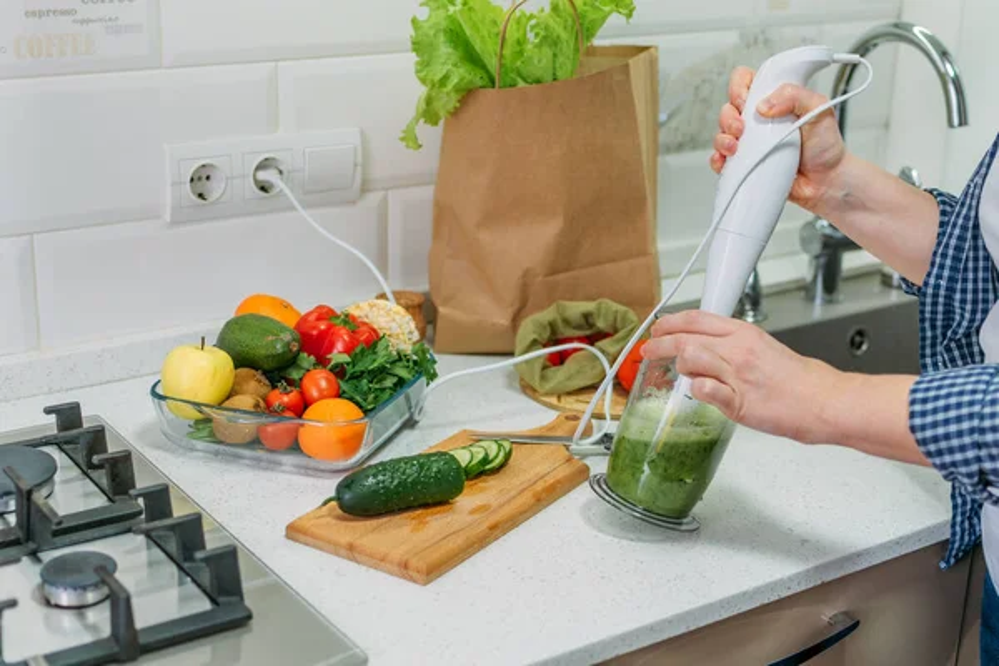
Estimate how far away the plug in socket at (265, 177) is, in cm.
150.4
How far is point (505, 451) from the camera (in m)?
1.255
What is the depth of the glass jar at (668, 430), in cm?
113.8
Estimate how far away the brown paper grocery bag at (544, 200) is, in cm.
152.2
